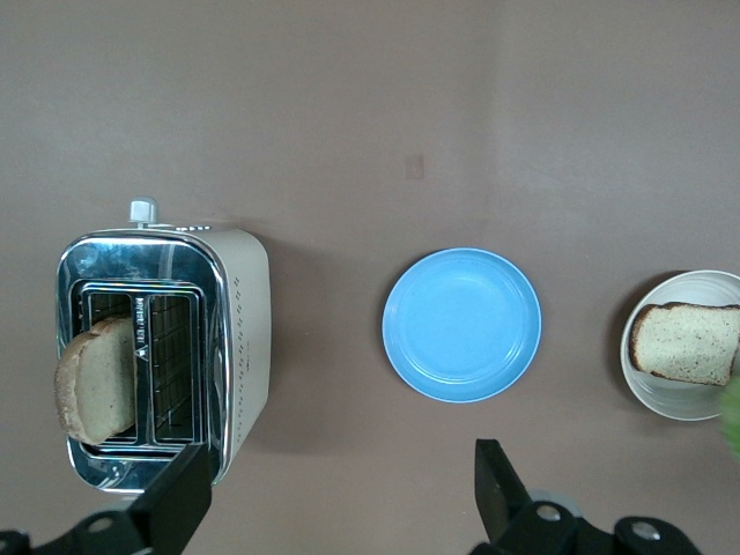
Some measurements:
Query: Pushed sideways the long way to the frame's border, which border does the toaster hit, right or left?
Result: Right.
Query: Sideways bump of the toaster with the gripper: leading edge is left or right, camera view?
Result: Left.
